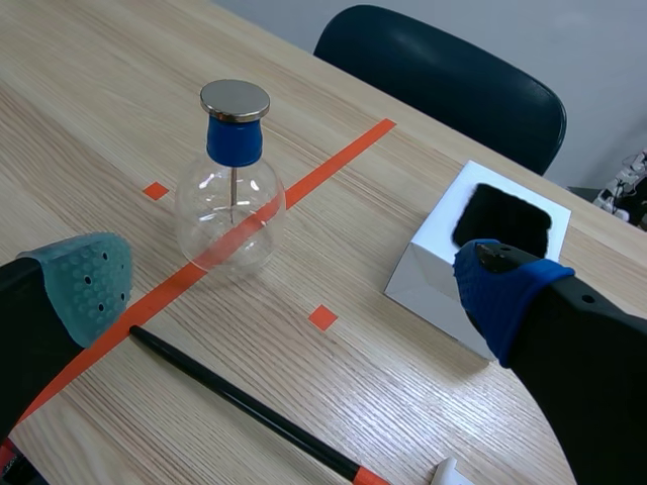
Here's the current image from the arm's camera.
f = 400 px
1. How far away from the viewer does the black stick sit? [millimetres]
253 millimetres or so.
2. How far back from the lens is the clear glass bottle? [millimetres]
Depth: 298 millimetres.
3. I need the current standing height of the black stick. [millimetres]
I'd say 28 millimetres.
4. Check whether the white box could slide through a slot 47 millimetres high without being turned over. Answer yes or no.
no
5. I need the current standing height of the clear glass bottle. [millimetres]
It stands 154 millimetres high.
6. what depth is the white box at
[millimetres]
Roughly 339 millimetres from the viewpoint.
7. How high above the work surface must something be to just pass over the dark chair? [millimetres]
Its top is 67 millimetres up.
